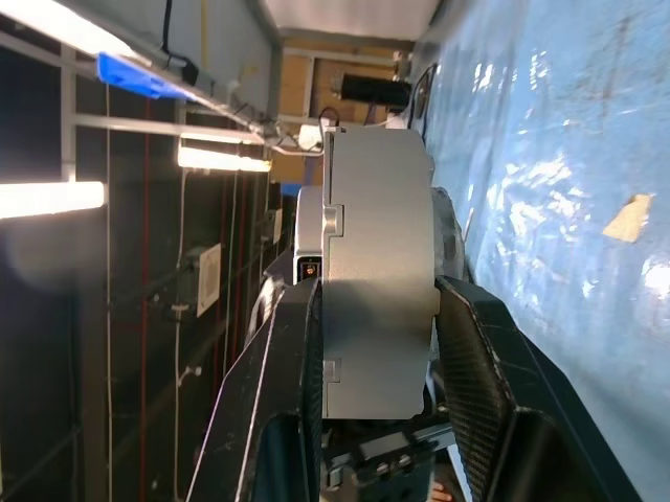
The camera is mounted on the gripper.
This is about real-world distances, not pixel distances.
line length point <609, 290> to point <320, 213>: 19 cm
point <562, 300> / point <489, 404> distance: 23 cm
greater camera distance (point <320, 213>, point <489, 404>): point <320, 213>
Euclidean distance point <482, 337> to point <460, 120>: 57 cm
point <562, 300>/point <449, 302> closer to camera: point <449, 302>
